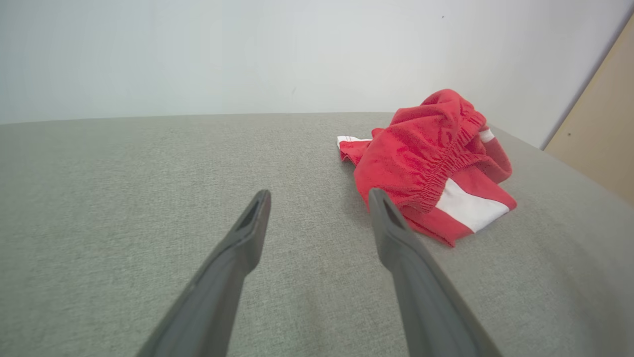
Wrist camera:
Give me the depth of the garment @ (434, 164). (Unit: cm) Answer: 20.6
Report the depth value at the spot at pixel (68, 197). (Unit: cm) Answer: 21.3
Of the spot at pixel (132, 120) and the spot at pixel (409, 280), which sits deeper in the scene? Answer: spot at pixel (132, 120)
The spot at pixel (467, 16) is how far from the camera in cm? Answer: 66.6
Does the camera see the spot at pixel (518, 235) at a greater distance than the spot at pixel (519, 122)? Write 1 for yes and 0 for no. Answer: 0
